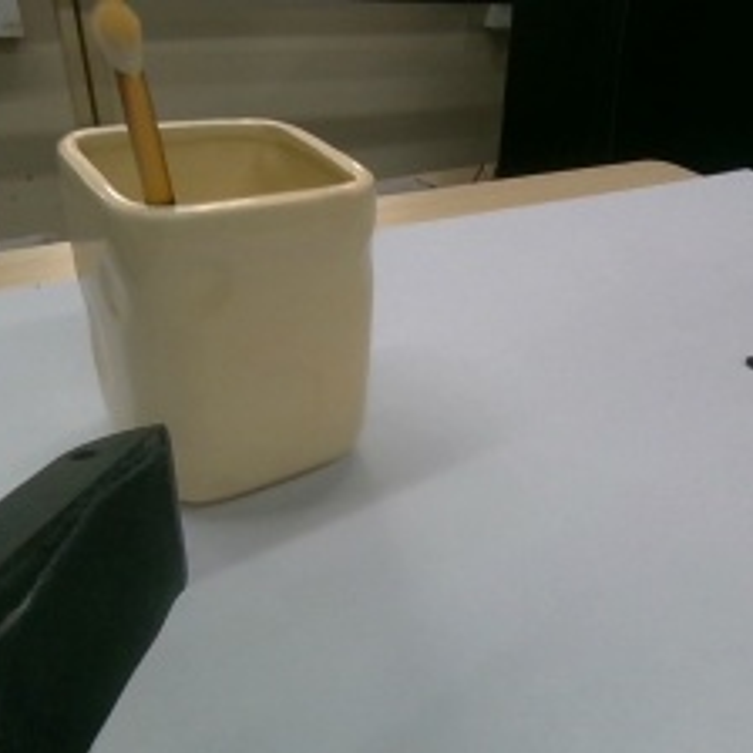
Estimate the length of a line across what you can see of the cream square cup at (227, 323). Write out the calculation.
True span ≈ 13.3 cm
Edge pixels: (212, 123), (240, 492)
Span in pixels = √((240 − 212)² + (492 − 123)²) = 370 px
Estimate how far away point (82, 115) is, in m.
1.29
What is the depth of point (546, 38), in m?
1.36
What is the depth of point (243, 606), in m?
0.23
